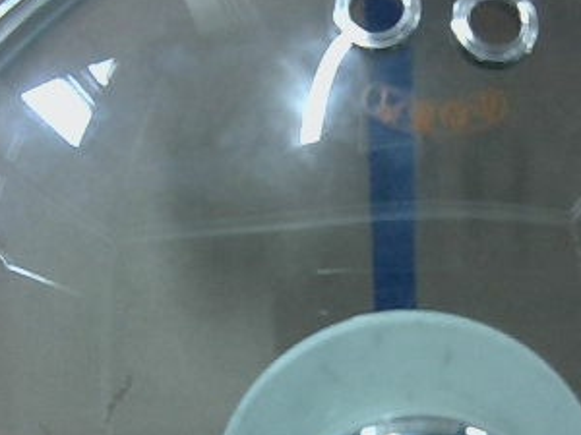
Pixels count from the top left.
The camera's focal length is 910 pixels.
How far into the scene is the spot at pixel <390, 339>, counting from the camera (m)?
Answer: 0.143m
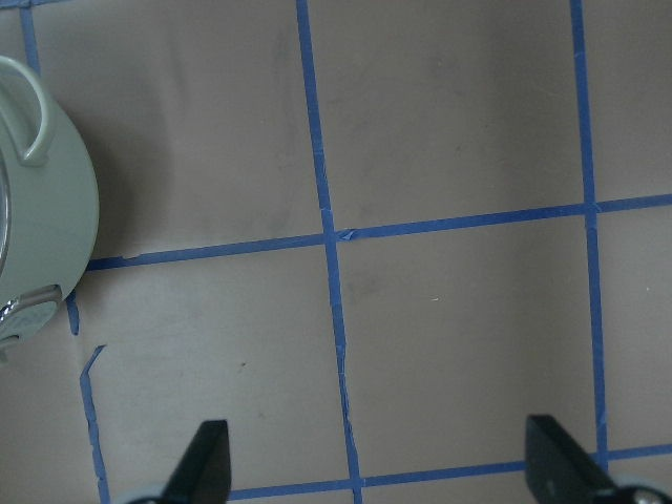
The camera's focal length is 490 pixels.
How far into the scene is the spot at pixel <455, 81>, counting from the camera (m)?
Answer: 0.428m
